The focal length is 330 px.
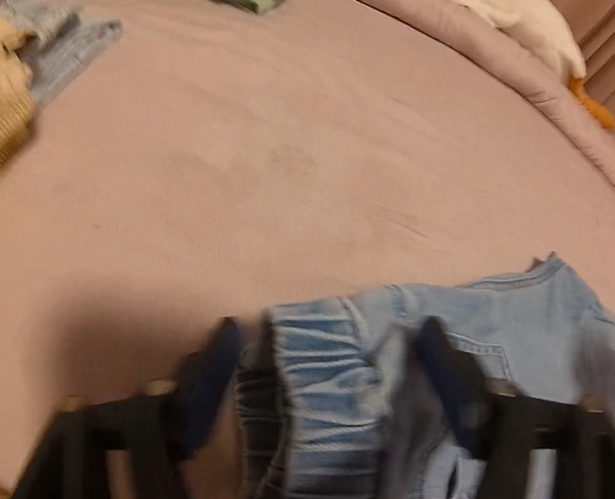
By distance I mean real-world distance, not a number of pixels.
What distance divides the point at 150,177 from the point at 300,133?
0.346ft

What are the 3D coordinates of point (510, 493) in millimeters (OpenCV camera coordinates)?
(35, 45, 37)

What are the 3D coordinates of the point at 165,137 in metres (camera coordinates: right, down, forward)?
(-0.087, -0.066, 0.175)

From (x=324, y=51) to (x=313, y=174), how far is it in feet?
0.578

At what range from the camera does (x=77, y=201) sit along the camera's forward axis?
0.139 metres

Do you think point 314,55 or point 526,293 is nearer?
point 526,293

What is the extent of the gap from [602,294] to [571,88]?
27.48 inches

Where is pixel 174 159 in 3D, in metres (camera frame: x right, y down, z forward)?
(-0.077, -0.051, 0.171)

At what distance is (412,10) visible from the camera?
0.420m

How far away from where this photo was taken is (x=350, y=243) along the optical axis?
0.187 meters

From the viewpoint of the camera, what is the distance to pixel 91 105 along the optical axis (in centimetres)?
16.6

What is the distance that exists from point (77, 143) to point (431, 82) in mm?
379

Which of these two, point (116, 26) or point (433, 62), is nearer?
point (116, 26)

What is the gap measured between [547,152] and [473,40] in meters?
0.243

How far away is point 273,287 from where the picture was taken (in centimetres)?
15.8

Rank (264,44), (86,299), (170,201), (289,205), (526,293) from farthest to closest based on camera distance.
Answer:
(264,44)
(526,293)
(289,205)
(170,201)
(86,299)

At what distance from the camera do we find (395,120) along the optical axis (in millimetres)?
267

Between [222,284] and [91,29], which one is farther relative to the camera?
[91,29]

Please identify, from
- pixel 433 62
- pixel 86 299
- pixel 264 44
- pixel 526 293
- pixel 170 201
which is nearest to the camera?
pixel 86 299

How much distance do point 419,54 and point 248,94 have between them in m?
0.308

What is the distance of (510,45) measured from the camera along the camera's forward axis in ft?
1.548

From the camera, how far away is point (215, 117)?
0.196m

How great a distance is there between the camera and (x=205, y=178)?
173mm
